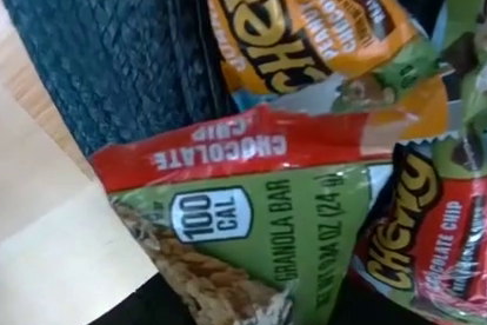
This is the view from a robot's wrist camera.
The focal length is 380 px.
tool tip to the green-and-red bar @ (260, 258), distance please around 4.3 centimetres
